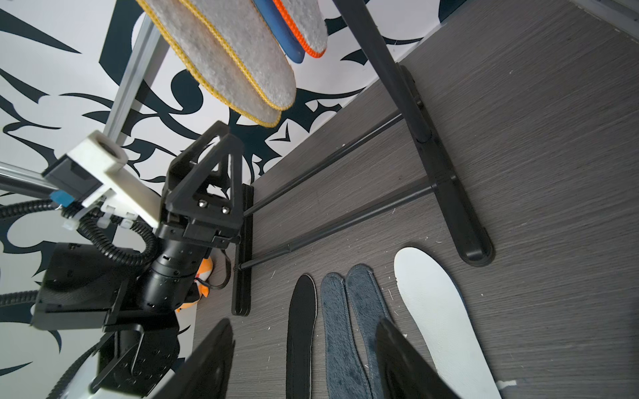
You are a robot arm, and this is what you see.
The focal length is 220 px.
Q: Along the line the hand is pointing, how far ahead of the fingertips does the white insole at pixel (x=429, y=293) lie?
A: 0.173 m
Q: L/R offset to the white insole from the tips?
A: 0.174 m right
